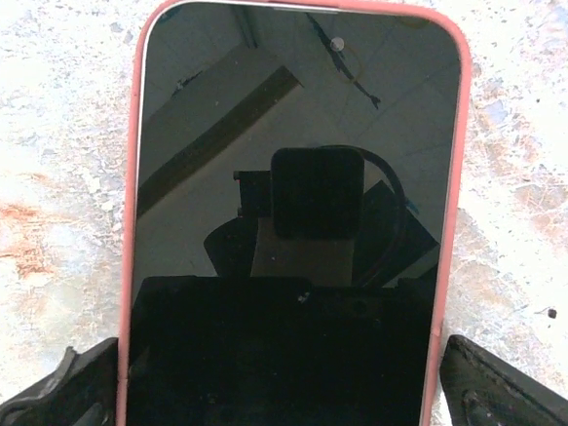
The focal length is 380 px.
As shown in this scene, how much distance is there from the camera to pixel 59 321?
0.10m

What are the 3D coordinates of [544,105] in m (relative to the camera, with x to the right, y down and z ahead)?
(0.064, -0.026, 0.094)

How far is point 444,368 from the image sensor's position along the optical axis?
9.1cm

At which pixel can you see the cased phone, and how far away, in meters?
(293, 179), 0.087 meters

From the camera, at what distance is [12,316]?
9.9 cm

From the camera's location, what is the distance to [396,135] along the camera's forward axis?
0.09 m

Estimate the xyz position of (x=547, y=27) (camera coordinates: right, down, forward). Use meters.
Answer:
(0.064, -0.045, 0.094)

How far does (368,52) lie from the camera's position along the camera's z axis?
0.278ft

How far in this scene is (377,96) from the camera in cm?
8.5

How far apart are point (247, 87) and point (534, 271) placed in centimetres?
8.3

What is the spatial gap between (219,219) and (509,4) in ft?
0.29

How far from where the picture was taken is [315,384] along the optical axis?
8.7 centimetres

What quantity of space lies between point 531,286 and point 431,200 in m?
0.04

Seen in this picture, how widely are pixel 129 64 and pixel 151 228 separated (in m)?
0.04

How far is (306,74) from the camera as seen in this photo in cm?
8.5
